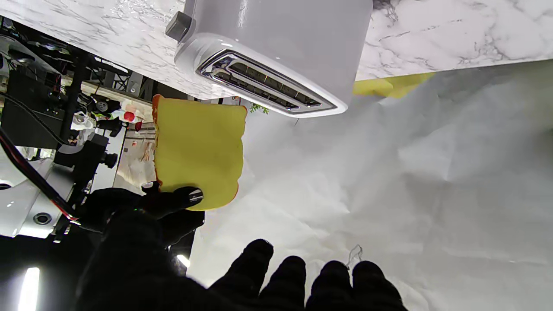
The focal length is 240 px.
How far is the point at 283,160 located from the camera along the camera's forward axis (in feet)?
3.139

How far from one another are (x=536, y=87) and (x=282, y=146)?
0.748 meters

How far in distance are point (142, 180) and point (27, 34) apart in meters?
1.316

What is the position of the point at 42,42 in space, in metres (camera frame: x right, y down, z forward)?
(-1.026, -0.550, 1.037)

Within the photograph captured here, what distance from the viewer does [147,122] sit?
2.334 m

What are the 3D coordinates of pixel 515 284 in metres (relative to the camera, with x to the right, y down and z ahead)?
(0.517, 0.252, 0.488)

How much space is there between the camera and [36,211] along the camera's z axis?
0.213 metres

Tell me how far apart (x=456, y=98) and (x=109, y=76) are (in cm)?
169.5

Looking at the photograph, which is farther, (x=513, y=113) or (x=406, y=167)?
(x=406, y=167)

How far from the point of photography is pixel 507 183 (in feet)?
1.881

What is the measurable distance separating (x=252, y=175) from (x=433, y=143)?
2.180ft

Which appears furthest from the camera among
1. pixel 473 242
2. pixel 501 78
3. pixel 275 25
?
pixel 501 78

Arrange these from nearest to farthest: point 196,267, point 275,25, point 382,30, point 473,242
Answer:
point 275,25
point 382,30
point 473,242
point 196,267

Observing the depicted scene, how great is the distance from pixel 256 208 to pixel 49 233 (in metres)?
0.796

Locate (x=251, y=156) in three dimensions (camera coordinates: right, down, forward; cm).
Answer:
(-8.8, -3.8, 104.5)

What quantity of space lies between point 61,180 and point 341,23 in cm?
34.7

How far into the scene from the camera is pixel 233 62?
25.1cm

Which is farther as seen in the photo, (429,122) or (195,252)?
(195,252)

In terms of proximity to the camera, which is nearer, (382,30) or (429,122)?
(382,30)

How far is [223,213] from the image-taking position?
42.33 inches

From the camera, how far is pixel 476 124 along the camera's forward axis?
2.157ft

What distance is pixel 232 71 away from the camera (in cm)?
27.6

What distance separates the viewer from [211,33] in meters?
0.205
